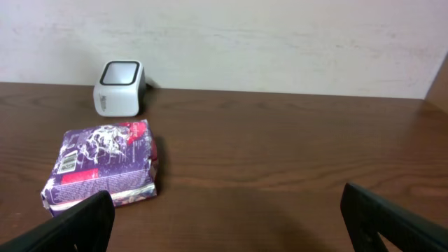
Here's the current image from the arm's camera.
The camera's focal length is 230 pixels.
[INFO] end effector to the purple box at x=106, y=161 axial: 0.156 metres
[INFO] the purple box at x=106, y=161 sideways distance from gripper: left by 0.139 metres
